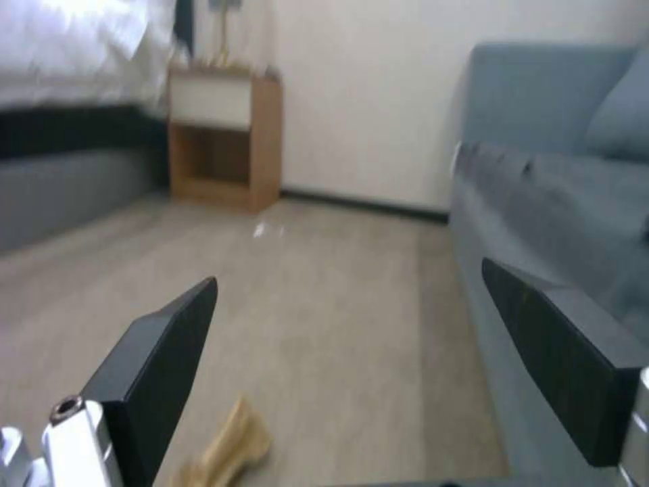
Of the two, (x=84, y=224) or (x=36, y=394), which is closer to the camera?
(x=36, y=394)

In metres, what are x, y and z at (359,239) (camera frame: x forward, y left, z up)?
(1.270, -0.134, 0.003)

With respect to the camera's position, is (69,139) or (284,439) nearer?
(284,439)

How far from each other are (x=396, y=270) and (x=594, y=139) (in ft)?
2.329

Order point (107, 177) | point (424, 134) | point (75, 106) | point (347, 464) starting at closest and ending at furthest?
point (347, 464) < point (75, 106) < point (107, 177) < point (424, 134)

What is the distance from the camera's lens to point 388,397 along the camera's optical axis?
23.25 inches

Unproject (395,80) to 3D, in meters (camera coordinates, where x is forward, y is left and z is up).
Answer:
(1.464, -0.316, 0.530)

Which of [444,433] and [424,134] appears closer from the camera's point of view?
[444,433]

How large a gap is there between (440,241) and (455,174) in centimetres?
27.7

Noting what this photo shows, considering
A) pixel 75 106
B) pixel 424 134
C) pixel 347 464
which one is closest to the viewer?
pixel 347 464

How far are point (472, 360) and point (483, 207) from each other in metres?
0.242

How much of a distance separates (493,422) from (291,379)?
0.352 meters

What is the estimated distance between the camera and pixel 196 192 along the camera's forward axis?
1472 millimetres

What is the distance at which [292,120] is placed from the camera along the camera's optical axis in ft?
5.284

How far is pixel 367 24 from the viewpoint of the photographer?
4.760ft

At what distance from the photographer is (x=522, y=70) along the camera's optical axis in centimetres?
119.7

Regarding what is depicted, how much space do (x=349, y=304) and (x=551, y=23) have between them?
119.9 centimetres

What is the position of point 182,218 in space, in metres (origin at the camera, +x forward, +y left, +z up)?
(1.291, 0.551, 0.063)

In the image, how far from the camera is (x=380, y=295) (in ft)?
2.990

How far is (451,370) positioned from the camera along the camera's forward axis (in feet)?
2.181

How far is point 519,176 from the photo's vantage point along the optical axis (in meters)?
0.490

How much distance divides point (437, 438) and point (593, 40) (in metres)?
1.390

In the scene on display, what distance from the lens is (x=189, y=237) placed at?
45.39 inches
